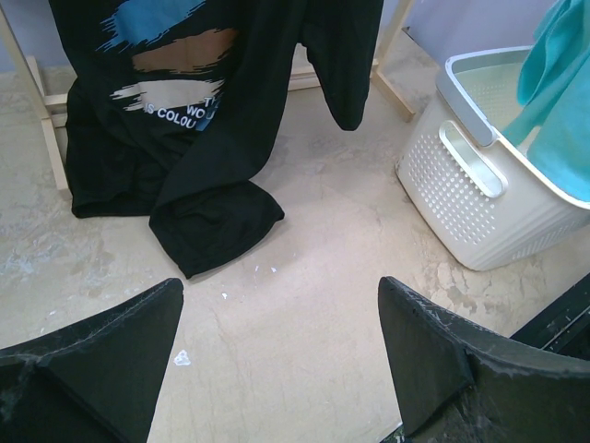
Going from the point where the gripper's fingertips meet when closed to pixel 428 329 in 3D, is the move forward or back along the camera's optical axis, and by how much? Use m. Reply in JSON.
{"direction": "back", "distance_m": 0.055}

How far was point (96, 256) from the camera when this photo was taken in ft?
1.396

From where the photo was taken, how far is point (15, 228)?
0.421 metres

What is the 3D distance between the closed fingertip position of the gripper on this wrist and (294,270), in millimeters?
329

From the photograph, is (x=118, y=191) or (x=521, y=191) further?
(x=118, y=191)

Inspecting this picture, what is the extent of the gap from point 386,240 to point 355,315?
0.133 meters

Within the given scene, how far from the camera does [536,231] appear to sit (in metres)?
0.425

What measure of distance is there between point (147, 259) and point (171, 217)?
0.060m

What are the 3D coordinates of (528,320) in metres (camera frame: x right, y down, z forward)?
(0.335, 0.140, 0.518)

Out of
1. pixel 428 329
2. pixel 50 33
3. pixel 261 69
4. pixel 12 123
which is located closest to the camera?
pixel 428 329

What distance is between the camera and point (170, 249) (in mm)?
437

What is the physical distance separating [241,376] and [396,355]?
312 mm

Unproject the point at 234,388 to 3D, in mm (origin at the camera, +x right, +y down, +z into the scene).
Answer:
(-70, 176, 384)

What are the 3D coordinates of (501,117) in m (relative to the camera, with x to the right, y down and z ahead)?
(0.383, -0.203, 0.674)

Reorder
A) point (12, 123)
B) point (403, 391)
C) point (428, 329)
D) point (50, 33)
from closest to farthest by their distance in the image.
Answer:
1. point (428, 329)
2. point (403, 391)
3. point (12, 123)
4. point (50, 33)

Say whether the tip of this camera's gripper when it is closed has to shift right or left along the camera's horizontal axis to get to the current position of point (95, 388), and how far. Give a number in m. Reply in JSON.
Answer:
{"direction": "left", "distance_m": 0.040}

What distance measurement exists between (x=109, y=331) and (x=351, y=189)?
1.672 ft

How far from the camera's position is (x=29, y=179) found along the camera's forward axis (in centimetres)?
45.9

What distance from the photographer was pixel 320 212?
0.535 m

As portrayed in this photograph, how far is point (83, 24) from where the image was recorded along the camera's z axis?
437mm

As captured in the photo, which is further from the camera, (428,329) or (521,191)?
(521,191)

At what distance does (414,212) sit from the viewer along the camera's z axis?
577mm

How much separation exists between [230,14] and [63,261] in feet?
1.106

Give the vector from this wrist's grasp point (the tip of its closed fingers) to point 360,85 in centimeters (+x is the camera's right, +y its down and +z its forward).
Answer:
(7.2, -16.9, 22.2)

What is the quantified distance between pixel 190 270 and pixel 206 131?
18.6 cm

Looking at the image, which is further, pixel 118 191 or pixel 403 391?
pixel 118 191

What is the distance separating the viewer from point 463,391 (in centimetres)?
7.4
